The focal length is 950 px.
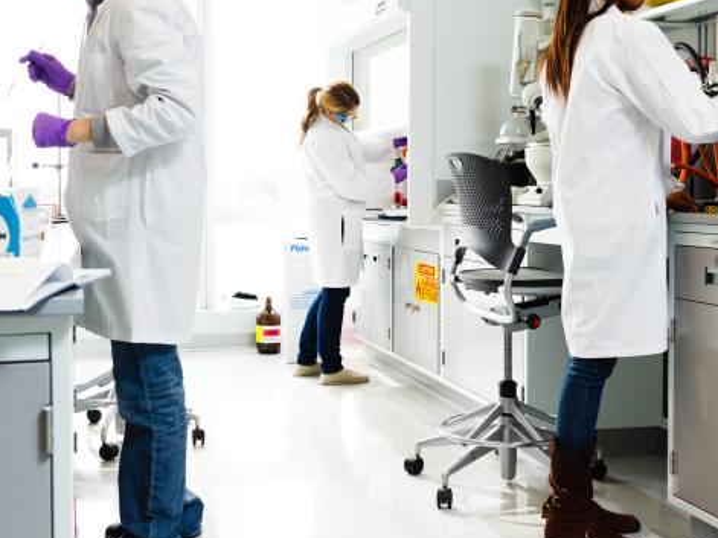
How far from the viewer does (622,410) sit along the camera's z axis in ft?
10.8

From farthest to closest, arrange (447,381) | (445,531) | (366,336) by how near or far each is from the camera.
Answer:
1. (366,336)
2. (447,381)
3. (445,531)

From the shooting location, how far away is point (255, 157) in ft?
18.2

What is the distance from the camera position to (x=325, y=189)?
4.54m

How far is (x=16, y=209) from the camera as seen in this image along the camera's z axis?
5.30 feet

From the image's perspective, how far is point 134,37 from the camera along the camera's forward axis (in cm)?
187

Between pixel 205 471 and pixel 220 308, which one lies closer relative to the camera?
pixel 205 471

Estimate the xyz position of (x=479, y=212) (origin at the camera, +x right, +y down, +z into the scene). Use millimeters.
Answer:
(368, -172, 2873)

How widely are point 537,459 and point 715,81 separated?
1.39m

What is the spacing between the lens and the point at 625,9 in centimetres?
239

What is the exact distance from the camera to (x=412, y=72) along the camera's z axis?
382 cm

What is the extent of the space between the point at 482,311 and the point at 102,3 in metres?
1.47

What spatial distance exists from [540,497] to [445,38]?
1934 mm

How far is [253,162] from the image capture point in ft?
18.2

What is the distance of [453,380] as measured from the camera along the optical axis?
3.85m

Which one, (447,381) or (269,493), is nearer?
(269,493)

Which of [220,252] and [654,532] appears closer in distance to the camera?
[654,532]

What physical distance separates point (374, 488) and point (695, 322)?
44.8 inches

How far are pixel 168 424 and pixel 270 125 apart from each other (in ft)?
12.1

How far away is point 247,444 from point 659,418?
4.81ft

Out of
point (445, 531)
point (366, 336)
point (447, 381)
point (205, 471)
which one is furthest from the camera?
point (366, 336)

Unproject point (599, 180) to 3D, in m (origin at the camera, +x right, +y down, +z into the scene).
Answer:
(0.58, -0.21, 2.24)

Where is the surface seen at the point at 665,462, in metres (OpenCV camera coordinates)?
(1.05, 0.66, 3.24)
